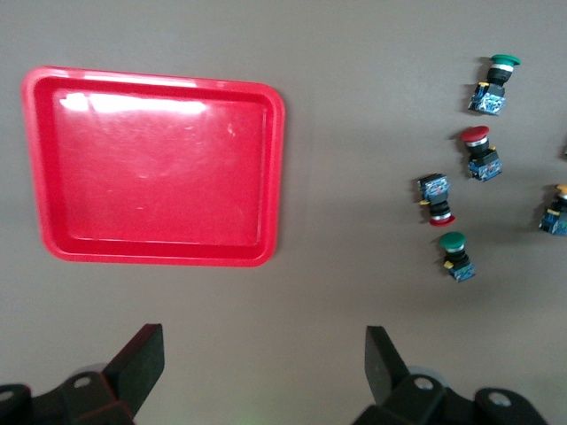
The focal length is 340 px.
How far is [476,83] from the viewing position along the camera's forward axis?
1.662 ft

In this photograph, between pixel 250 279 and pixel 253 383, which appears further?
pixel 253 383

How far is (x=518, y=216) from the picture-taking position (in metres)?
0.579

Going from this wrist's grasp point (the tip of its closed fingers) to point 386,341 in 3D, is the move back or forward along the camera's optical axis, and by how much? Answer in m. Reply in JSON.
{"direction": "back", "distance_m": 0.030}

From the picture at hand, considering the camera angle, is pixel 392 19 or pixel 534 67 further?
pixel 534 67

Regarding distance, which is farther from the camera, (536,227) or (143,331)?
(536,227)

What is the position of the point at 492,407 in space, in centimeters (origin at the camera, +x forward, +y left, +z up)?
(9.2, -5.6, -5.2)

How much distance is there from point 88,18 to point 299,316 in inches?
21.00

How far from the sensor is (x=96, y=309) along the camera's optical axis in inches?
21.90

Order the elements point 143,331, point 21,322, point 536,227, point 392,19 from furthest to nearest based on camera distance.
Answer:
1. point 536,227
2. point 21,322
3. point 392,19
4. point 143,331

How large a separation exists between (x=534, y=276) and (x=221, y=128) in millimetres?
605

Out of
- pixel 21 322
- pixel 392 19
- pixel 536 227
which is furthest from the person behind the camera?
pixel 536 227

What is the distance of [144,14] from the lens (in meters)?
0.442

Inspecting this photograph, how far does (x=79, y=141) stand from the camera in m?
0.477

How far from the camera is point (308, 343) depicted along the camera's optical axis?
2.008 ft

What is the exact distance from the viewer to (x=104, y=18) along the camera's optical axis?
0.439m

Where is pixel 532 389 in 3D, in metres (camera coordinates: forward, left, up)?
(0.695, -0.501, -0.352)

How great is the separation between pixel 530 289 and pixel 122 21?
0.786 meters

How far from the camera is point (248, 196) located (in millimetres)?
522

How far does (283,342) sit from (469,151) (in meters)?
0.438

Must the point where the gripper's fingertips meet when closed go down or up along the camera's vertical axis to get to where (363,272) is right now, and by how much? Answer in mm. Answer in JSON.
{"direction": "down", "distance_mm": 32}

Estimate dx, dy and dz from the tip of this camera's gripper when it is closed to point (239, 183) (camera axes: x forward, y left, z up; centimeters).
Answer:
(35.1, 6.0, 11.1)

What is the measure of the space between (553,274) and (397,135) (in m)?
0.403

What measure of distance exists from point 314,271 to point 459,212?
25.8 centimetres

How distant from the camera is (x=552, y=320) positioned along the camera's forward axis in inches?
25.57

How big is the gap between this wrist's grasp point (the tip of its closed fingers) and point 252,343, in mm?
468

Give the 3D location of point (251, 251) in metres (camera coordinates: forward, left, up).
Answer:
(0.536, 0.055, -0.054)
